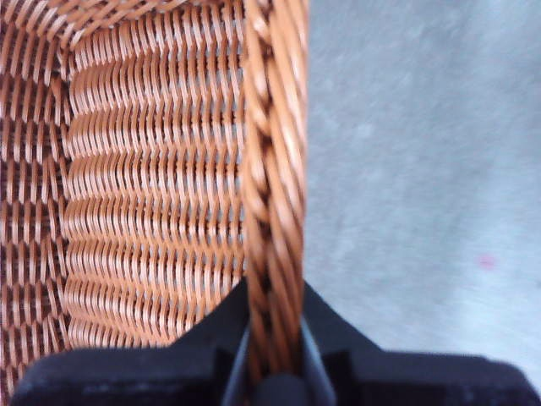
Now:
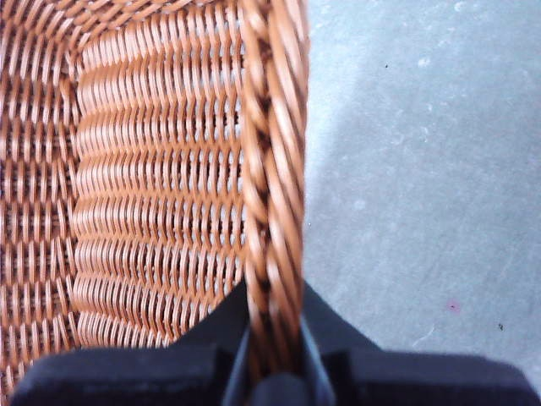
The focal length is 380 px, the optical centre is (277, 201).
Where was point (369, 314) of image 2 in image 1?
[382, 274]
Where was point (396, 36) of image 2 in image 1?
out of view
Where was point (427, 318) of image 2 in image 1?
[453, 276]
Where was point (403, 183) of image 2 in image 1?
[425, 98]
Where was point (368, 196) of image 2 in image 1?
[376, 118]
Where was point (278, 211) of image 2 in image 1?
moved
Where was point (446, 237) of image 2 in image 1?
[480, 174]
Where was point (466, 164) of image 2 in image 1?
[510, 70]
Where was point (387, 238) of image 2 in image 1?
[403, 178]
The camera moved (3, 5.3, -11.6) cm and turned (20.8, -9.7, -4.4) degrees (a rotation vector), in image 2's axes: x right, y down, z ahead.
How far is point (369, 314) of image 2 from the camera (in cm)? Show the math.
In image 1: (382, 274)
Lens distortion: small
Without the rotation = (382, 274) rotated by (-20.8, 9.7, 4.4) degrees = (467, 461)
Disparity in y = 461 − 314 = 147 px
Pixels from centre = 461 − 201 = 260 px
Depth = (focal length × move down − pixels from centre × move ahead) / disparity = (380 × 5.3 − 260 × (-11.6)) / 147 = (2014 − (-3016)) / 147 = 5030 / 147 = 34.2 cm
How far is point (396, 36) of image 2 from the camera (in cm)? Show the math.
In image 1: out of view, so can't triangulate
Depth ≈ 45.3 cm
